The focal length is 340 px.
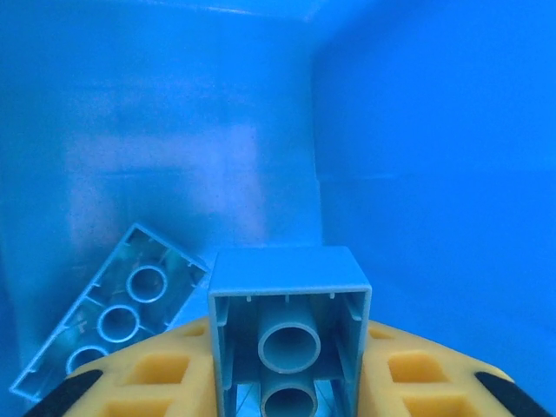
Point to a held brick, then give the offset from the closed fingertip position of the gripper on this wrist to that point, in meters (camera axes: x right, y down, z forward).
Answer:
(289, 287), offset (0.000, -0.020, -0.028)

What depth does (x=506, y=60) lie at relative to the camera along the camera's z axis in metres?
0.074

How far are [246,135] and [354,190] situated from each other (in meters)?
0.052

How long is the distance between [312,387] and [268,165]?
0.096 metres

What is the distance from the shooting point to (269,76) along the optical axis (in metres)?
0.149

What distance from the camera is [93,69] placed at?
0.411ft

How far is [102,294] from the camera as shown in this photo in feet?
0.394

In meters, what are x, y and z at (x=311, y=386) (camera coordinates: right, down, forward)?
(0.007, 0.041, 0.078)

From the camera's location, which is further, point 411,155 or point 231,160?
point 231,160

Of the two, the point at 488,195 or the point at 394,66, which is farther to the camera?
the point at 394,66

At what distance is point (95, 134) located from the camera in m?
0.127

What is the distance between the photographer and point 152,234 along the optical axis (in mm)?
117

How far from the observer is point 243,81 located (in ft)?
0.476

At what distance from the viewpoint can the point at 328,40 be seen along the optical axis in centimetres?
14.1

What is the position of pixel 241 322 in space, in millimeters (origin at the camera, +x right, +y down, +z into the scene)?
(-10, 27, 81)

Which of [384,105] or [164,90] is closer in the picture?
[384,105]

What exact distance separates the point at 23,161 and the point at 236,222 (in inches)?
3.19
